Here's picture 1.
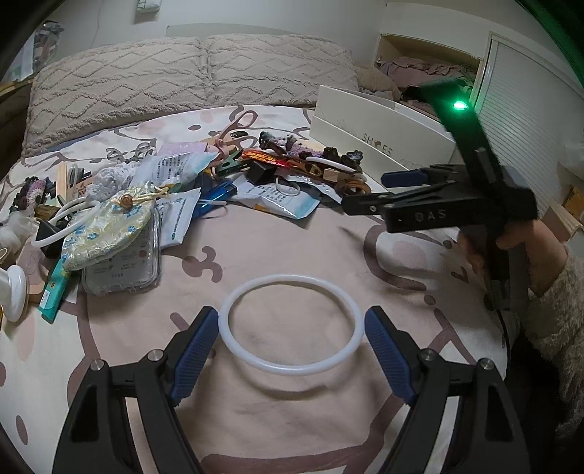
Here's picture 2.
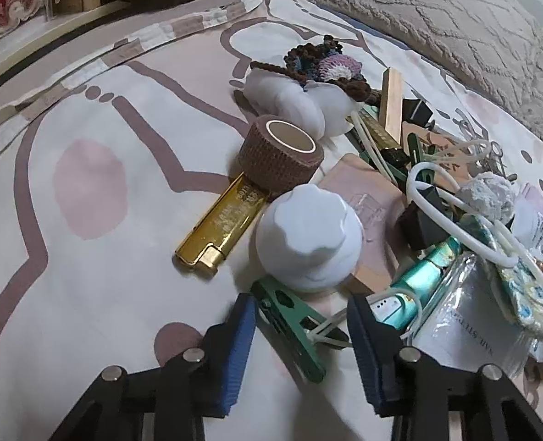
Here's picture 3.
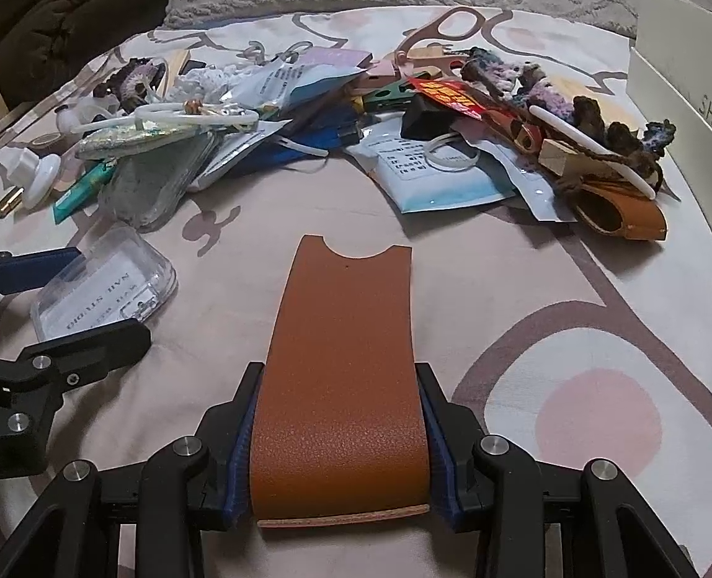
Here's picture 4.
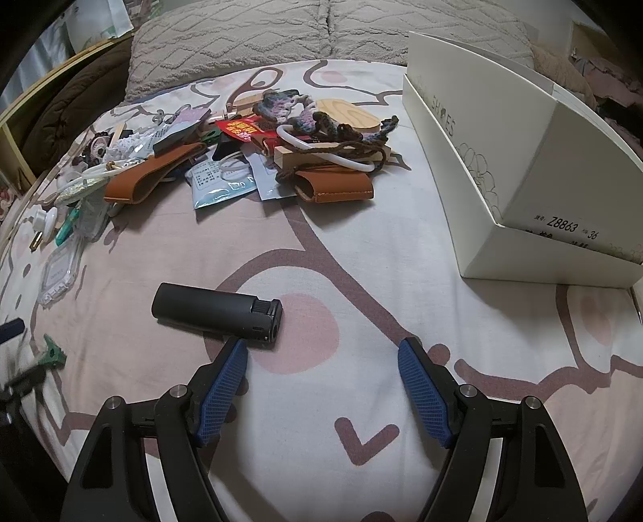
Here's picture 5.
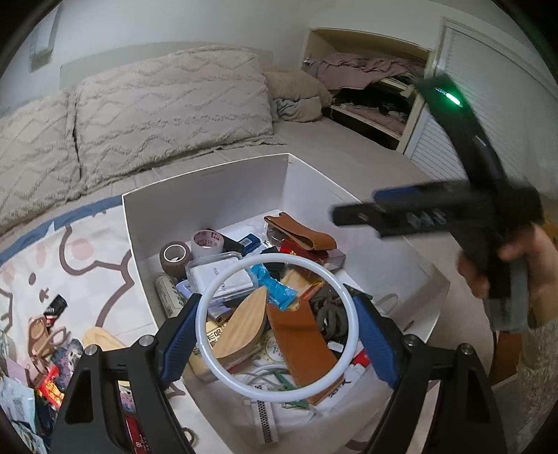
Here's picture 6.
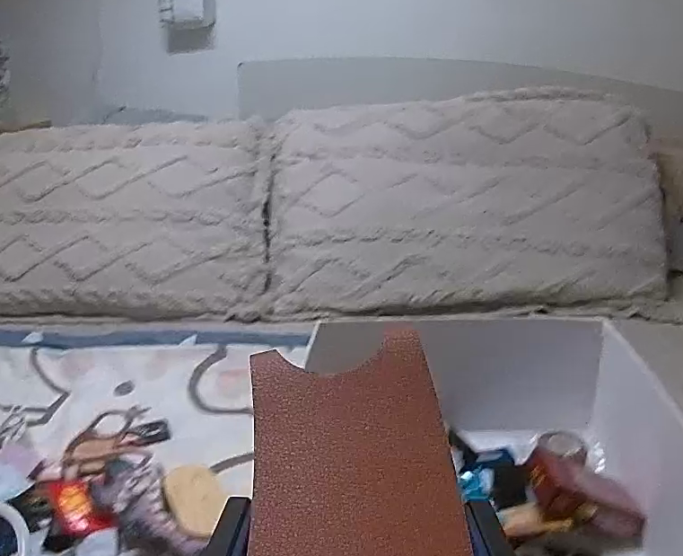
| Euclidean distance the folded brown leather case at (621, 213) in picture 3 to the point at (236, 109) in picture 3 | 22.6 cm. |
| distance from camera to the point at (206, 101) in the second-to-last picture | 52.8 cm. |
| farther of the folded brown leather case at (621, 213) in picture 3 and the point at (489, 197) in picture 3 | The point at (489, 197) in picture 3. |
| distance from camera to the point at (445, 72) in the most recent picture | 124.3 cm. |
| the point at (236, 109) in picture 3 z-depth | 22.1 cm. |
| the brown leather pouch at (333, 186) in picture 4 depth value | 14.5 cm. |
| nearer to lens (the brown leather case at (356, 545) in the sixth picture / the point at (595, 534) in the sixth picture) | The brown leather case at (356, 545) in the sixth picture. |
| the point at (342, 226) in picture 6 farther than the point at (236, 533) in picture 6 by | 77.2 cm. |
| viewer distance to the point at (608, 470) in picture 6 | 41.6 cm. |
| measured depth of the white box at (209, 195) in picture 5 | 28.8 cm. |
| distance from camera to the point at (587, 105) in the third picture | 15.7 cm. |
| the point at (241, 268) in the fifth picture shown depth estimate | 12.0 cm. |
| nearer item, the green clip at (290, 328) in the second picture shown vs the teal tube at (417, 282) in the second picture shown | The green clip. |
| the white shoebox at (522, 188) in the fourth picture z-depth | 7.6 cm. |
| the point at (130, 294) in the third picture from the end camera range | 13.2 cm. |
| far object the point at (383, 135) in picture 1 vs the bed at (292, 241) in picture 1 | The point at (383, 135) in picture 1. |
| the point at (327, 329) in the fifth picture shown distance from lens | 21.0 cm. |
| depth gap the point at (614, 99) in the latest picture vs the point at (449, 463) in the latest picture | 78.7 cm. |
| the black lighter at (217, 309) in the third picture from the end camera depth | 11.7 cm. |
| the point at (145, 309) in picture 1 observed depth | 12.3 cm. |
